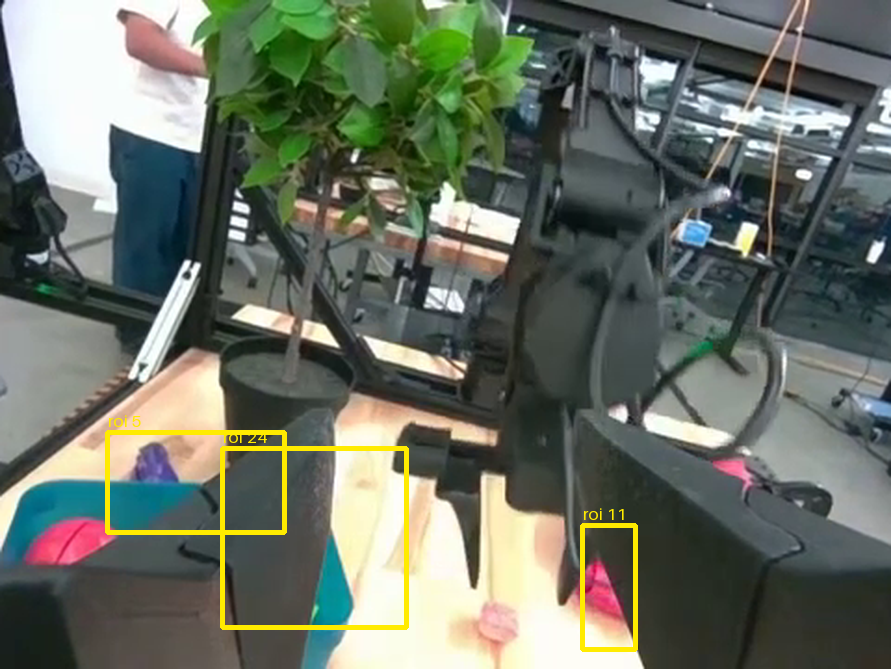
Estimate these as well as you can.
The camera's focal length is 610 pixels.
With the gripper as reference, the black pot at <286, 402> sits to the left.
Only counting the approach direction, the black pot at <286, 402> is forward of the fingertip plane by 0.337 metres.
